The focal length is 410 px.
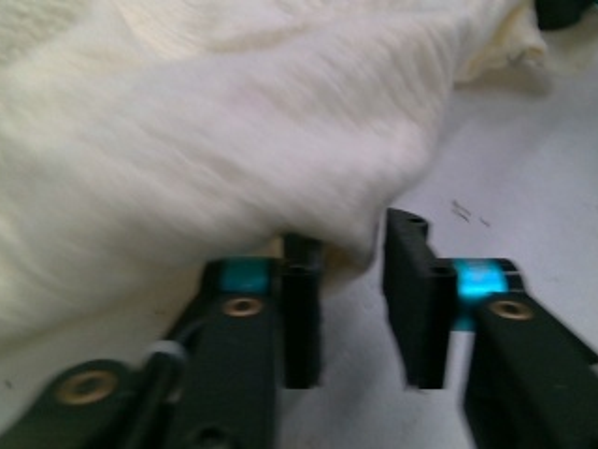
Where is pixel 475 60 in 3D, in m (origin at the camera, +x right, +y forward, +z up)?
(0.083, 0.186, 0.076)

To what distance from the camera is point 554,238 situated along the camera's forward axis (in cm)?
14.9

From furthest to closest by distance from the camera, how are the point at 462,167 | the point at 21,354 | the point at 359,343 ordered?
the point at 462,167
the point at 359,343
the point at 21,354

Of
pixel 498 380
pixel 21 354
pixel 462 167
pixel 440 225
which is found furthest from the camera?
pixel 462 167

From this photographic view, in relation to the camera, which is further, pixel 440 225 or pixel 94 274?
pixel 440 225

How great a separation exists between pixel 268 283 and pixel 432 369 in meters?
0.035

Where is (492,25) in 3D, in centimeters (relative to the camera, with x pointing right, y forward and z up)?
(8.3, 16.9, 8.5)

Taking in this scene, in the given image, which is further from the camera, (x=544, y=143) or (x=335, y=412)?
(x=544, y=143)

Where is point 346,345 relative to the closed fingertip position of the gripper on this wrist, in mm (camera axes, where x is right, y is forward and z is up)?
(0, 3, -28)

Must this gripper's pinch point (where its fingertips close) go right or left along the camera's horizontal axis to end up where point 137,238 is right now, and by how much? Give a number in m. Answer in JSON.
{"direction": "left", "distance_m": 0.051}

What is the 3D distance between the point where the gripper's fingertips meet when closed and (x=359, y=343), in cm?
2.8

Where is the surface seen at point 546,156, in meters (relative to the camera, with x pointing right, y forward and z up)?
(0.111, 0.178, 0.031)

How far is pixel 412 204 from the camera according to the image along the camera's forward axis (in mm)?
147

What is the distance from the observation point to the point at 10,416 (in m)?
0.095

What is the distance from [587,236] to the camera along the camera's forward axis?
15.1 cm

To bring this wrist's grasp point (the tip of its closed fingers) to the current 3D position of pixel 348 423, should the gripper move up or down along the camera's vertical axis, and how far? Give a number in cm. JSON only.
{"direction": "down", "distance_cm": 4.5}

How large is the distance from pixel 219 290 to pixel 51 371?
0.041 meters

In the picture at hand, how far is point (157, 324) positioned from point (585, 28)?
0.761 feet

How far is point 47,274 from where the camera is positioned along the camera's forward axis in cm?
9.0

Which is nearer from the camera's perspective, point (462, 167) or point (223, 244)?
point (223, 244)

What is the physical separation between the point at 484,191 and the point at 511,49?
0.074 metres

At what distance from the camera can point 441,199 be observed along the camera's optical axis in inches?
5.99

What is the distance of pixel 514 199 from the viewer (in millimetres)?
158

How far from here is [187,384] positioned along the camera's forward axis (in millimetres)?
55

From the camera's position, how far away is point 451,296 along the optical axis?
73 mm
